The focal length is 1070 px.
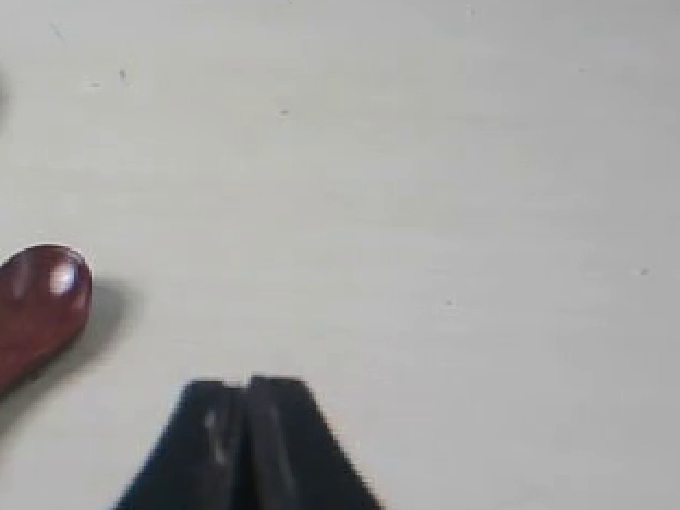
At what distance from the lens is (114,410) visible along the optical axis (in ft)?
1.141

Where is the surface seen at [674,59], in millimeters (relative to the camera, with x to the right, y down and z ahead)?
(170, -100, 560)

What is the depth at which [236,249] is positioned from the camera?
0.416m

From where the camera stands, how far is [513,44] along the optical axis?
0.563 metres

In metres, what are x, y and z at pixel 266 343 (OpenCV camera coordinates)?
(-0.026, 0.031, 0.377)

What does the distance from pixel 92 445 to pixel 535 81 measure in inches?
11.83

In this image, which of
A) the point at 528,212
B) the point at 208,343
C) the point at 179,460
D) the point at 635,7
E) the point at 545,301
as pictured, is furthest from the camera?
the point at 635,7

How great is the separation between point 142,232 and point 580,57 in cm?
25.9

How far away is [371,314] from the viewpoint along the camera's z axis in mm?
393

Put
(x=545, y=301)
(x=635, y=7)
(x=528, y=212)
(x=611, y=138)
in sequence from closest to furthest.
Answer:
(x=545, y=301) < (x=528, y=212) < (x=611, y=138) < (x=635, y=7)

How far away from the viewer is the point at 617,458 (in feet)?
1.153

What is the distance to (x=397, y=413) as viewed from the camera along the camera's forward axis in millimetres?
358

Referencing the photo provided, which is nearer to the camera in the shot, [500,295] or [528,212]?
[500,295]

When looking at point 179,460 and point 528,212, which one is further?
point 528,212

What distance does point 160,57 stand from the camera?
0.529 meters

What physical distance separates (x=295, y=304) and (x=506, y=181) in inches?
4.82

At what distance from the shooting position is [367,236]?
428 millimetres

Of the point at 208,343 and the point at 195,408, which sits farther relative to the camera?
the point at 208,343

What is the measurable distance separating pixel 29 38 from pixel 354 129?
18.1cm

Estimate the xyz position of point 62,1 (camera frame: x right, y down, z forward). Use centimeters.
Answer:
(-15.2, -13.9, 57.1)

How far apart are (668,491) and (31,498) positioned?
19.1cm

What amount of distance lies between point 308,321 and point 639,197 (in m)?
0.163

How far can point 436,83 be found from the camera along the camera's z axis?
0.526 metres
